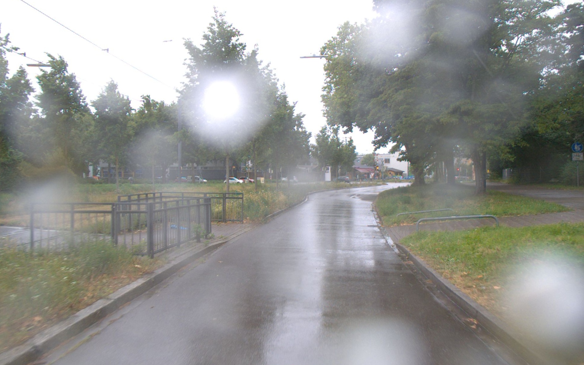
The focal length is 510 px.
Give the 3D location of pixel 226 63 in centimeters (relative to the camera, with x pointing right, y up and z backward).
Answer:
(-266, 458, -2055)

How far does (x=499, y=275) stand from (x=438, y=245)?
2917 mm

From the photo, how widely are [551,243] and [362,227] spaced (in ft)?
24.5

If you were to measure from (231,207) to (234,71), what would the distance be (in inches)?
230

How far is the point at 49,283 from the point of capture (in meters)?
5.61

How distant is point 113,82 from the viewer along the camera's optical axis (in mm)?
32818

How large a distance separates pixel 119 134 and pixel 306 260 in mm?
25313

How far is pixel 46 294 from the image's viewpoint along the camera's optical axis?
17.7ft

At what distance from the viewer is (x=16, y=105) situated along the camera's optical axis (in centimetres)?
2150

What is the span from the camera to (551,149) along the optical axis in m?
42.7

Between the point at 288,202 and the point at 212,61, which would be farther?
the point at 288,202

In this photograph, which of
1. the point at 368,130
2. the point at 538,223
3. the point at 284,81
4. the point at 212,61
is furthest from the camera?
the point at 368,130

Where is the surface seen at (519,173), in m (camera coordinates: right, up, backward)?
(21.08, 0.77, -47.06)

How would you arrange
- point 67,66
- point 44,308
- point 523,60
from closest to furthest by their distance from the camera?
point 44,308
point 523,60
point 67,66

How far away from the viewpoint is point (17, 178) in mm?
39637

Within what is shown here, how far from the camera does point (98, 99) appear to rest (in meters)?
32.0

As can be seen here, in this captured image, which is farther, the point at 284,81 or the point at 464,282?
the point at 284,81

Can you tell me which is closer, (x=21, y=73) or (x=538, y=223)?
(x=538, y=223)

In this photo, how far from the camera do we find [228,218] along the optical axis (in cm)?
1661

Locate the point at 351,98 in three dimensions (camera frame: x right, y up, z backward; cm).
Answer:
(475, 638, -4043)

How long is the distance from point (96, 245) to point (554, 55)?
68.4 feet

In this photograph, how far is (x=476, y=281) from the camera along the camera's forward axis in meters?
7.25

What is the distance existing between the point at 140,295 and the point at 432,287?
13.3 feet
